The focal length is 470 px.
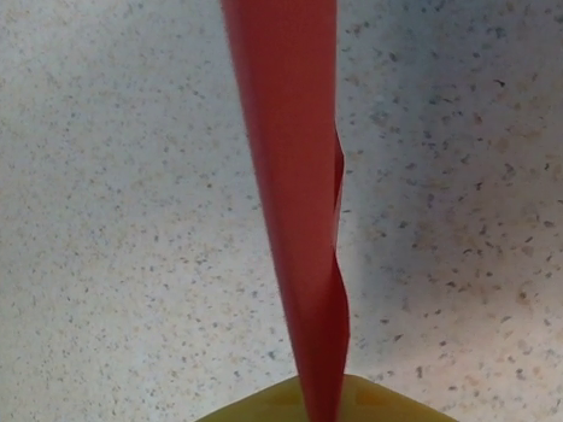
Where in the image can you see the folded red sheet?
(292,181)

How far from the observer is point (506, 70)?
139 millimetres

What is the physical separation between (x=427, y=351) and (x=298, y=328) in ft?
0.374

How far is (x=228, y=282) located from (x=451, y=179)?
121 mm

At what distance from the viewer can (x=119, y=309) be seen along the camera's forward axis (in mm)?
297

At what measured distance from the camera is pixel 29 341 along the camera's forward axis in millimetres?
396

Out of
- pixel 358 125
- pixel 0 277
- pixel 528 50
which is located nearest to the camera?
pixel 528 50

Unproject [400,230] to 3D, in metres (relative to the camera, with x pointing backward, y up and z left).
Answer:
(-0.166, -0.007, -0.043)

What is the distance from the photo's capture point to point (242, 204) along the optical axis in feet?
0.718

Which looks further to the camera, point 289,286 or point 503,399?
point 503,399

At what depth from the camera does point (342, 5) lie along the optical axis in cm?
17.6

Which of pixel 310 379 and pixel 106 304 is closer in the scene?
pixel 310 379

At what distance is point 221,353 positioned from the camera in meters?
0.237

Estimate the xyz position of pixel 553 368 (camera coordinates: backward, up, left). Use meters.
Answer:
(-0.134, -0.048, -0.083)

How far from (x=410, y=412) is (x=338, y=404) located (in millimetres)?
11

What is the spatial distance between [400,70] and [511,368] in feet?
0.349

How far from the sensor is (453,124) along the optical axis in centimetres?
15.1

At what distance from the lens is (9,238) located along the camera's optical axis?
0.404 metres
